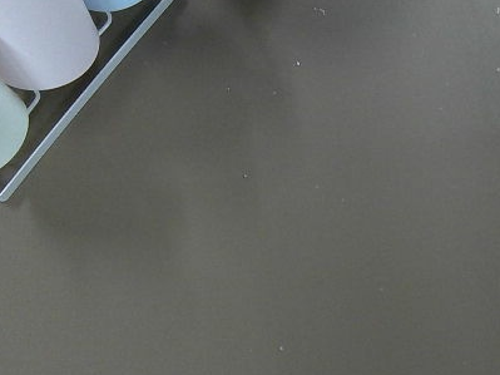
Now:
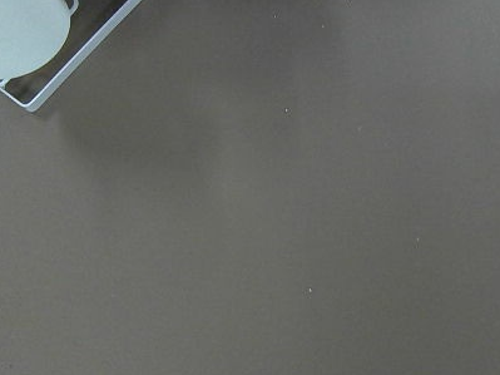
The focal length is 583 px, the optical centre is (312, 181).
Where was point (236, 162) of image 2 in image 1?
[201, 230]
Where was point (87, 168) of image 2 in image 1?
[59, 250]
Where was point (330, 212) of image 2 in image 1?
[295, 270]
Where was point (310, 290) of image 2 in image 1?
[282, 348]
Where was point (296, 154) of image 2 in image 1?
[258, 217]
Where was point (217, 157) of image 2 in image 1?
[183, 227]
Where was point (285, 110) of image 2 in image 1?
[244, 176]
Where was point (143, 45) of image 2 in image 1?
[105, 127]
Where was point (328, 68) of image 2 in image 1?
[283, 132]
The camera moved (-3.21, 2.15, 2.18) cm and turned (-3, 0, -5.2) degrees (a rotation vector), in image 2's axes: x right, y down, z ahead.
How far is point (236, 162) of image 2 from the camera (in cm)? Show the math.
Same point in image 1: (201, 230)
Lens distortion: small
Corrected for the turn = (201, 230) rotated by (3, 0, 5.2) degrees = (199, 189)
Shift in x = 199 - 236 = -37 px
Pixels from centre = 199 - 312 = -113 px
Depth = (focal length · move right - pixels from centre · move ahead) / shift = (583 · (-3.21) - (-113) · 2.18) / (-37) = (-1871.43 - (-246.34)) / (-37) = -1625.09 / (-37) = 43.9 cm
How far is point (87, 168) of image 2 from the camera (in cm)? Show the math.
Same point in image 1: (59, 250)
Lens distortion: small
Corrected for the turn = (59, 250) rotated by (3, 0, 5.2) degrees = (56, 196)
Shift in x = 56 - 87 = -31 px
Pixels from centre = 56 - 312 = -256 px
Depth = (focal length · move right - pixels from centre · move ahead) / shift = (583 · (-3.21) - (-256) · 2.18) / (-31) = (-1871.43 - (-558.08)) / (-31) = -1313.35 / (-31) = 42.4 cm
